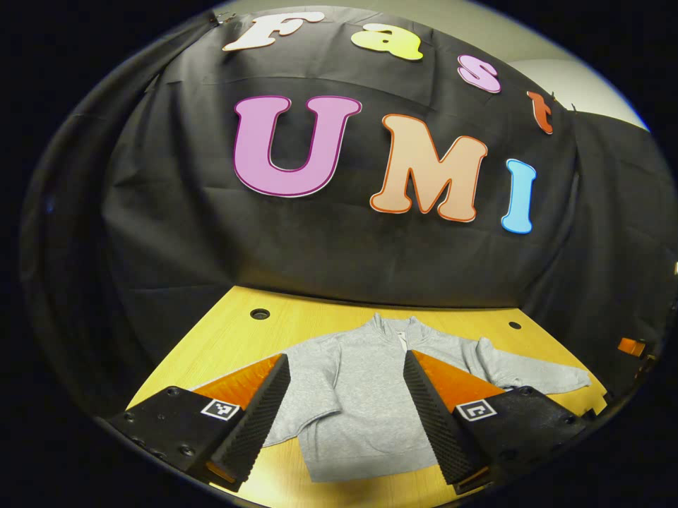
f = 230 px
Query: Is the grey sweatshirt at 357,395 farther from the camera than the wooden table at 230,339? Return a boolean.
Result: false
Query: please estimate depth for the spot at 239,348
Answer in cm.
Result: 39.8 centimetres
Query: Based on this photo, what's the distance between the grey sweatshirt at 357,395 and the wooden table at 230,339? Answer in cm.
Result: 29.6 centimetres
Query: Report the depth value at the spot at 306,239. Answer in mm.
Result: 586 millimetres
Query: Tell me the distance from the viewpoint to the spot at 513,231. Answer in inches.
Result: 22.7 inches
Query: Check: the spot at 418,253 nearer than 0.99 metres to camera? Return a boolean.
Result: true
